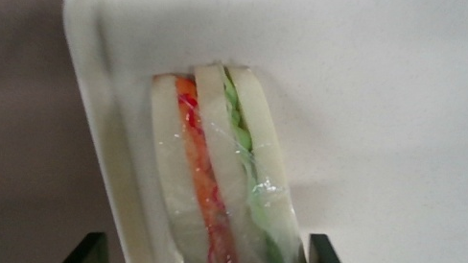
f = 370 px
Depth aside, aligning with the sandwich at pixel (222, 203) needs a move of 0.6 cm to the right and 2.7 cm up.
